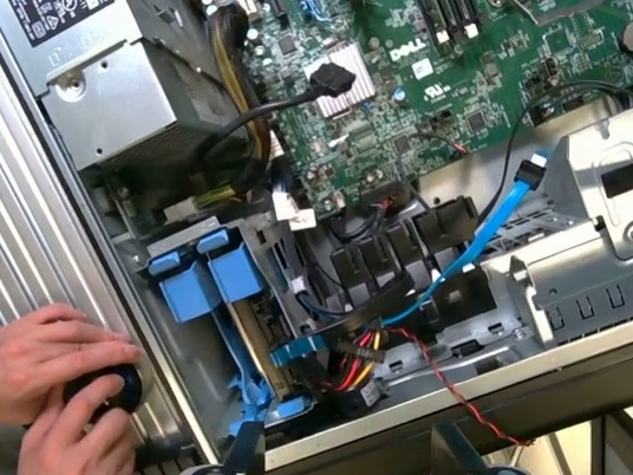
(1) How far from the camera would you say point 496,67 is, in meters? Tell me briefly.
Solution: The range from the camera to point 496,67 is 0.360 m.
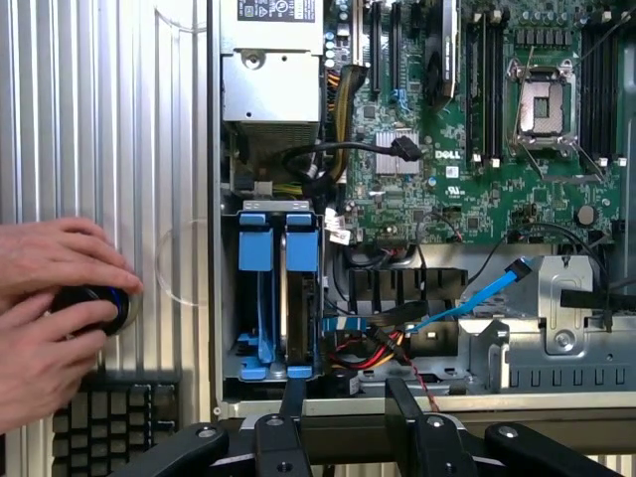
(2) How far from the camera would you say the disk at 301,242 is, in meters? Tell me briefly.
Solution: The range from the camera to the disk at 301,242 is 0.269 m.
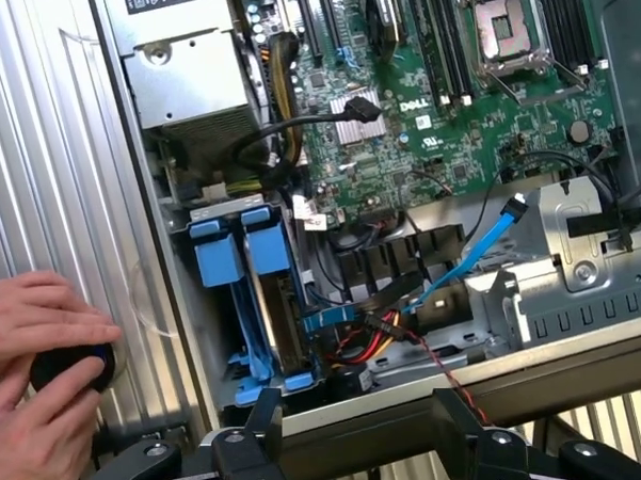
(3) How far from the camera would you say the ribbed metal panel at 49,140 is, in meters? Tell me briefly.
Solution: The range from the camera to the ribbed metal panel at 49,140 is 0.409 m.
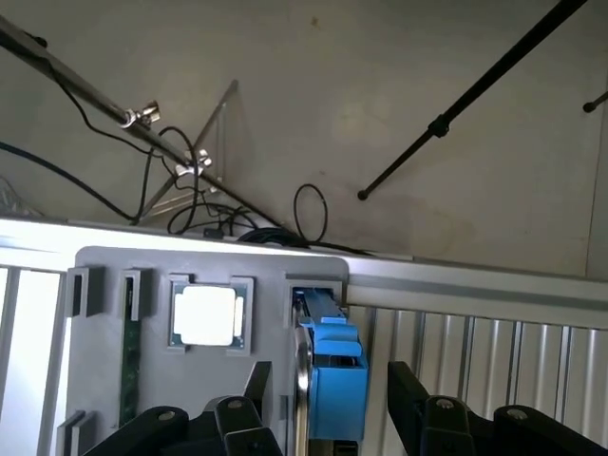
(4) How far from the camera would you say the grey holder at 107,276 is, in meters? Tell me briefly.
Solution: The range from the camera to the grey holder at 107,276 is 0.281 m.
